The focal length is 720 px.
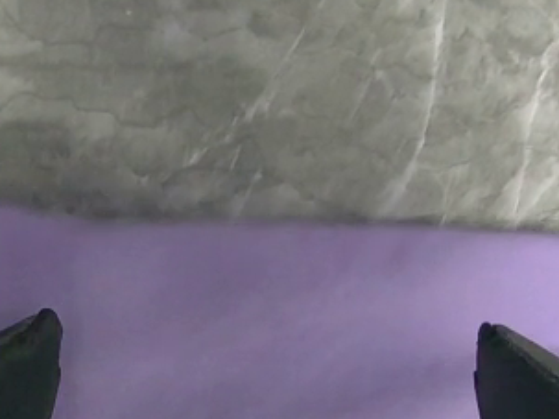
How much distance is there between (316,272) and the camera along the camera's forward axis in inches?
7.73

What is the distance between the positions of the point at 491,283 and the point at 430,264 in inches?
0.90

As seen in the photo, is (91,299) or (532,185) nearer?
(91,299)

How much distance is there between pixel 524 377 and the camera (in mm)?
115

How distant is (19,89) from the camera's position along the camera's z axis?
15.9 centimetres

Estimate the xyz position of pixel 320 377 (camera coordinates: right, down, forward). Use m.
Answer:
(0.012, 0.049, 0.208)

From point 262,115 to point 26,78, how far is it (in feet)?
0.18

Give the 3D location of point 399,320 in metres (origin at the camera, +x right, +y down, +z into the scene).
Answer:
(0.035, 0.032, 0.209)

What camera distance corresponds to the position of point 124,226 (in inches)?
6.96

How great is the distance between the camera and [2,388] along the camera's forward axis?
0.12m

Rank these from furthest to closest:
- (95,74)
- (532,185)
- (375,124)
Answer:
(532,185)
(375,124)
(95,74)

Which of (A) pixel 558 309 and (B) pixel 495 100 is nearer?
(B) pixel 495 100

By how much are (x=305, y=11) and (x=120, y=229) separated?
0.223ft

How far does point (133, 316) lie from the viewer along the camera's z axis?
7.30 inches

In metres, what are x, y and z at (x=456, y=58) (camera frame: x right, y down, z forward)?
(0.045, -0.039, 0.186)

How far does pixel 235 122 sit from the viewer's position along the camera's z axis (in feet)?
0.58

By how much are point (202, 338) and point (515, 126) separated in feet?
0.34

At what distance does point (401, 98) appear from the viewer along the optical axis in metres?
0.19

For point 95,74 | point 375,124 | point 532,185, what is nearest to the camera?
point 95,74

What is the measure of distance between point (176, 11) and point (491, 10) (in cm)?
8.0

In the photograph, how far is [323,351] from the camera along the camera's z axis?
206mm

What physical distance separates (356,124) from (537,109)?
53 millimetres
